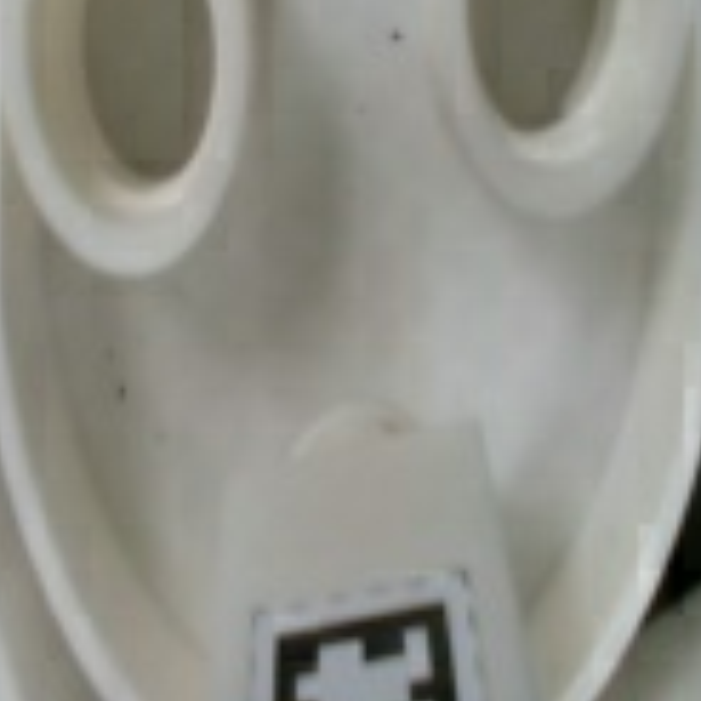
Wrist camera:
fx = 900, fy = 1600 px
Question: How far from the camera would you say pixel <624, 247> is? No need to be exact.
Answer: 14 centimeters.

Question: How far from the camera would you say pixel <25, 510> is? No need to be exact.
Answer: 13 centimeters.

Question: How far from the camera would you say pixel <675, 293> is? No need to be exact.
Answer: 14 centimeters.

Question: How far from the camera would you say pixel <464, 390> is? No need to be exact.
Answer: 15 centimeters.

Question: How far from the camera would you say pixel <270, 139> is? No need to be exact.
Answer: 14 centimeters.

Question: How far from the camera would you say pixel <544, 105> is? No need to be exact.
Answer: 14 centimeters.

